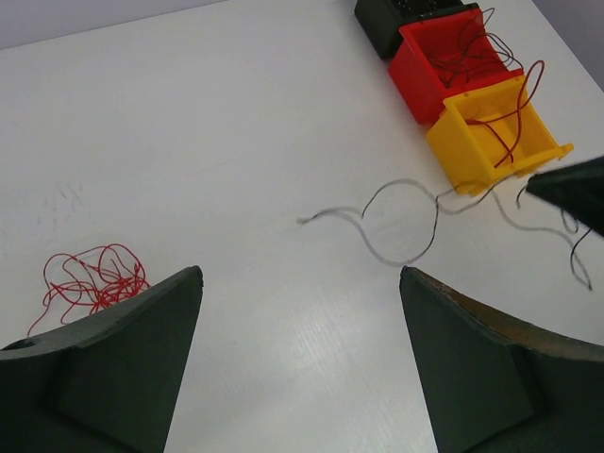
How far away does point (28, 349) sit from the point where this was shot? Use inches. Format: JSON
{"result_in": 2.7}
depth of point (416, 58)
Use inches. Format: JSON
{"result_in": 19.1}
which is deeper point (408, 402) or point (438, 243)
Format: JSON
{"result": "point (438, 243)"}
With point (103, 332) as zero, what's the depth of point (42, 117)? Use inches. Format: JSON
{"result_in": 14.4}
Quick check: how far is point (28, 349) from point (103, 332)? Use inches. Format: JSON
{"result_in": 0.6}
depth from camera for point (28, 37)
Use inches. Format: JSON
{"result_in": 18.5}
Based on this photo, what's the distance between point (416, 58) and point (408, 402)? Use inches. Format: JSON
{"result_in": 16.8}
